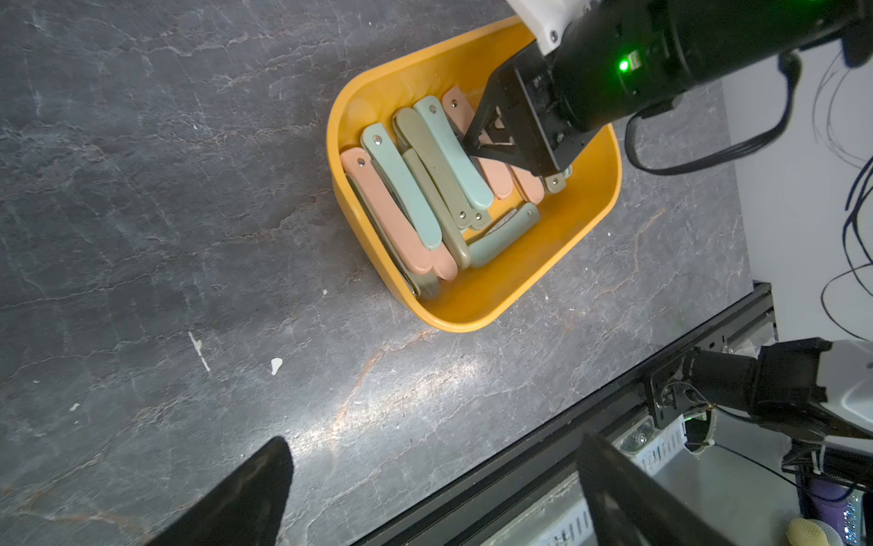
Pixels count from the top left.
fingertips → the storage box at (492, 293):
6 inches
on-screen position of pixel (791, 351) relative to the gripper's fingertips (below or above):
above
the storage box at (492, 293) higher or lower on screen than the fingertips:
higher
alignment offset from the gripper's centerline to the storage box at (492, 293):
right: 2 inches, down: 1 inch
